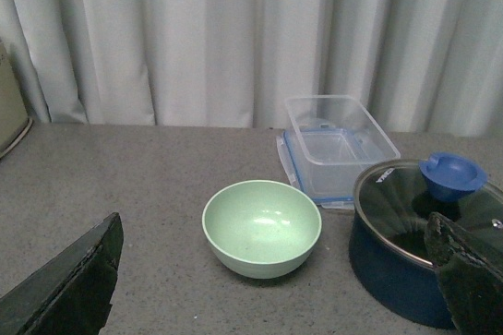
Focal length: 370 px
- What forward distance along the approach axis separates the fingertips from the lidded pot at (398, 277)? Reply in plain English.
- Around 15.8 cm to go.
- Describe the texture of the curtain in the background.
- Soft vertical folds
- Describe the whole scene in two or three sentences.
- A pale green bowl sits near the middle of a grey-brown surface, with a clear plastic container behind it and a dark blue pot with a glass lid to the right. A light-coloured curtain hangs across the background. Two dark gripper fingers reach in from the left and right edges.
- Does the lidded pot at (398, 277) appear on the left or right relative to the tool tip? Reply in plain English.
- Right, that's it.
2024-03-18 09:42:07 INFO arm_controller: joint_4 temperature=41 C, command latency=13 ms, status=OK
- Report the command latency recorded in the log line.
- 13 ms
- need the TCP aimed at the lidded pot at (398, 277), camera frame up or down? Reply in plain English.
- Direction: down.
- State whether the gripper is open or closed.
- The gripper is open.
